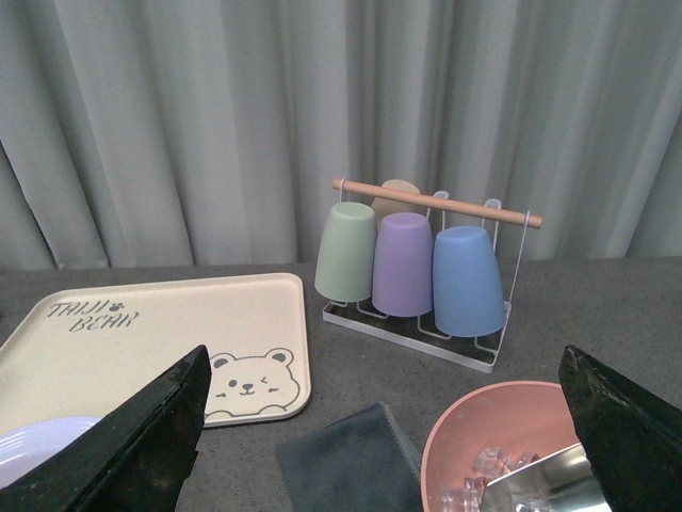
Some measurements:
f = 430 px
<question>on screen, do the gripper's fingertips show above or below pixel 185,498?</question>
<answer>Above.</answer>
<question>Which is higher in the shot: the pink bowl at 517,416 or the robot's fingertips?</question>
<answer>The robot's fingertips.</answer>
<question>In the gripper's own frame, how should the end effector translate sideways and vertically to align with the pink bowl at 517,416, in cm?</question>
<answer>Right by 14.3 cm, down by 23.0 cm.</answer>
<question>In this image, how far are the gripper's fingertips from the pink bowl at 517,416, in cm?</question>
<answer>Approx. 32.1 cm.</answer>
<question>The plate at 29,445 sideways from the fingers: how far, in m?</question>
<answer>Left by 0.294 m.</answer>
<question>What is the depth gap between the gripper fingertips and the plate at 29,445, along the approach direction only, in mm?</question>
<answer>Approx. 171 mm.</answer>
